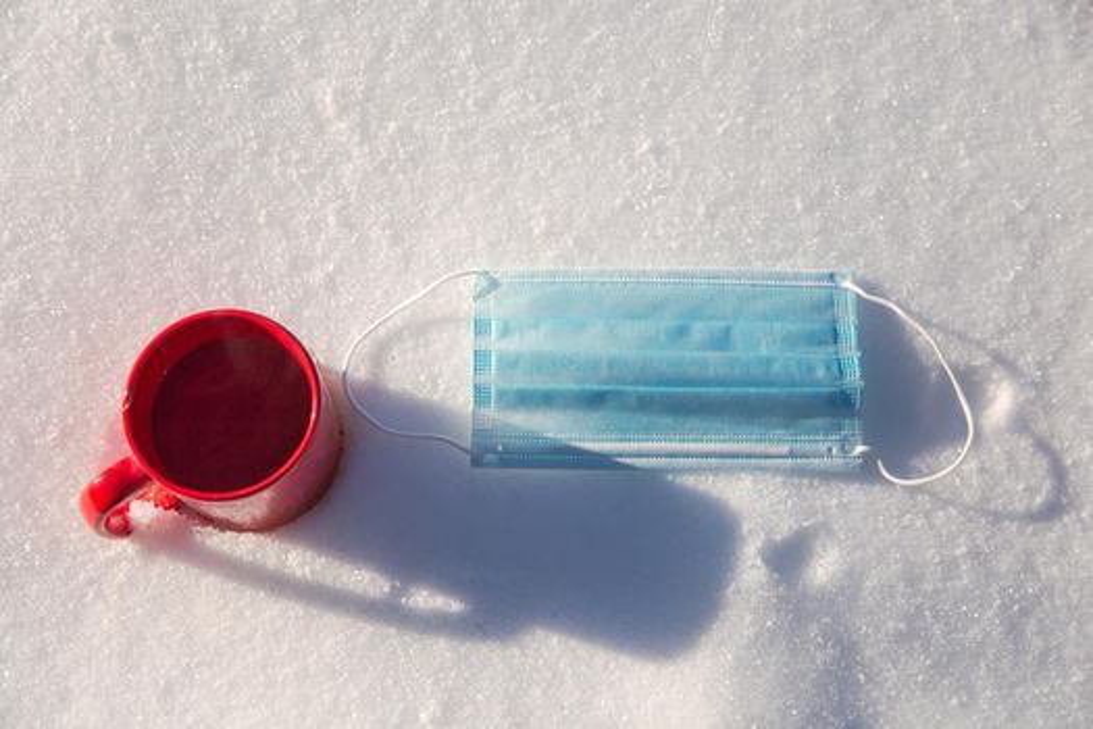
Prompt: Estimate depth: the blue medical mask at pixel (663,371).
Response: 72.5cm.

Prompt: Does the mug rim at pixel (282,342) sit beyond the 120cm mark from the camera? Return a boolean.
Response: False

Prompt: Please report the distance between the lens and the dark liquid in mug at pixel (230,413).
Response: 67.3cm.

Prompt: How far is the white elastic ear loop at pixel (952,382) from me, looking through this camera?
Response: 73.5cm.

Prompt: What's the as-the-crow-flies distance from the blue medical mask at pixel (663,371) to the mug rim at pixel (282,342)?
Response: 17.3cm.

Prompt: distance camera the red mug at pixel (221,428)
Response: 67.2cm.

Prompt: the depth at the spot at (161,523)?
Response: 71.4cm.

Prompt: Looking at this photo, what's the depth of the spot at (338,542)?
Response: 71.4cm.

